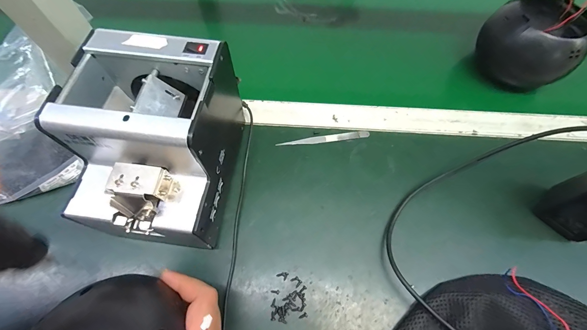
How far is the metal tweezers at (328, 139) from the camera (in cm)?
38.5
